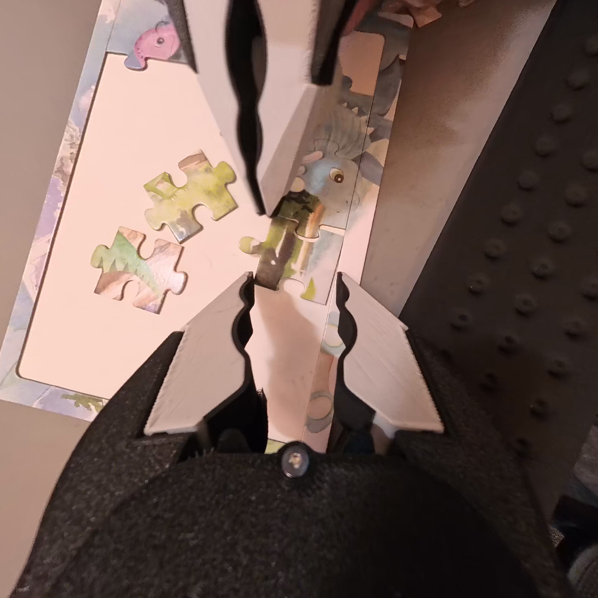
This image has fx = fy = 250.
the puzzle tray near (48,206) → the spot at (18,470) length = 17.0 centimetres
est. distance the spot at (220,118) to the spot at (320,241) = 8.1 centimetres
measured depth of the puzzle tray near (48,206) = 16.8 centimetres
point-to-point distance the spot at (50,47)–the spot at (161,34) = 8.0 centimetres
depth reading for the spot at (320,241) = 16.0 centimetres
range to the spot at (163,269) = 16.2 centimetres
measured depth of the spot at (161,34) = 17.4 centimetres
